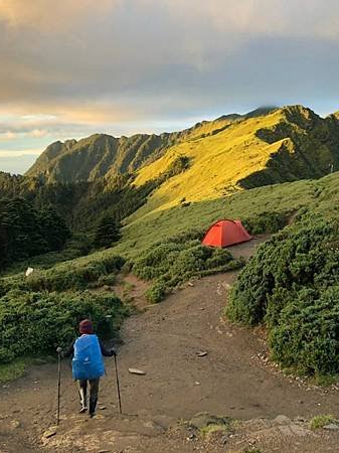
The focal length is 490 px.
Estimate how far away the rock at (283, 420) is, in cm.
865.2
